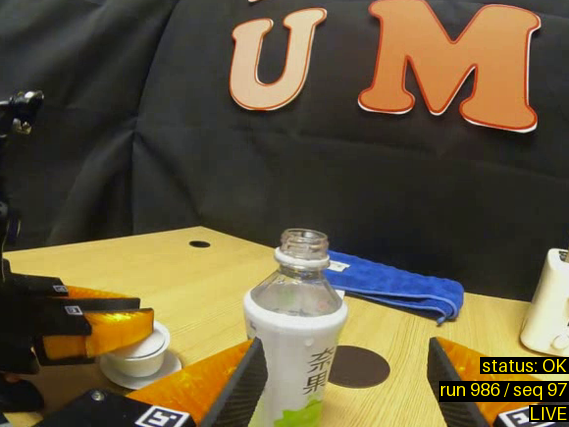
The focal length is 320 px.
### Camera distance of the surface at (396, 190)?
533 millimeters

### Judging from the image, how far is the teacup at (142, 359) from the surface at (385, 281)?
381 millimeters

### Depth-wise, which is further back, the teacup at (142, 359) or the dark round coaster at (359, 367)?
the dark round coaster

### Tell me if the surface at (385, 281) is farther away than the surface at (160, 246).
no

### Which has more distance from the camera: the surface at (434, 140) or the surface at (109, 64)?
the surface at (109, 64)

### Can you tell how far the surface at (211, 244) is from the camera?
724 millimeters

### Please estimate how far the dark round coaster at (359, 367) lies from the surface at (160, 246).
528 millimeters

